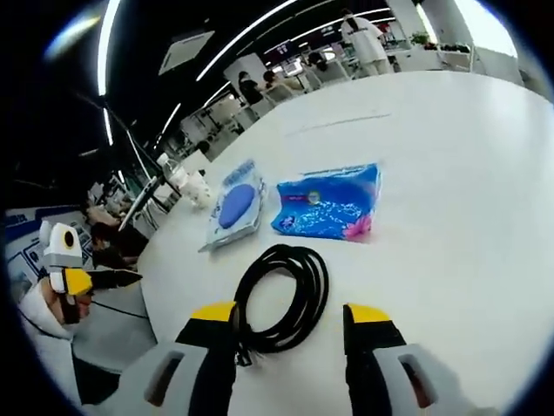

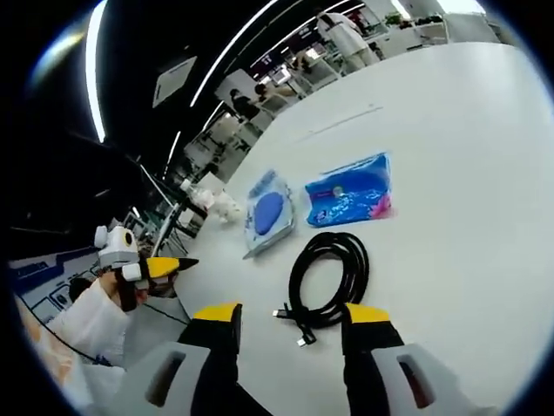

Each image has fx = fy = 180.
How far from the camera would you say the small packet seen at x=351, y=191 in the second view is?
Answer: 23.6 centimetres
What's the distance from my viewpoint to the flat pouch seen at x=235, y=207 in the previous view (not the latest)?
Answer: 32.1 centimetres
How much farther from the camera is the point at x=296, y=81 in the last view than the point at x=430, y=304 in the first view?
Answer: 300.8 centimetres
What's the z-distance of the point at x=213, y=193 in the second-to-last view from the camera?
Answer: 45.4 centimetres
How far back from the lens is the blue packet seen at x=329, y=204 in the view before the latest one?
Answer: 20.6 centimetres
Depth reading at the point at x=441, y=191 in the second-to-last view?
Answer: 13.3 centimetres
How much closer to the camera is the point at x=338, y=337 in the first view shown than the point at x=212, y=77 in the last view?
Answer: 399.5 centimetres
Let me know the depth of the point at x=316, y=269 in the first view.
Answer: 15.6 centimetres
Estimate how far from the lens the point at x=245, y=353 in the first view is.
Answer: 12.2 centimetres
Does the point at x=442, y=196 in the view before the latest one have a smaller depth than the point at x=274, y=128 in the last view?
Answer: Yes
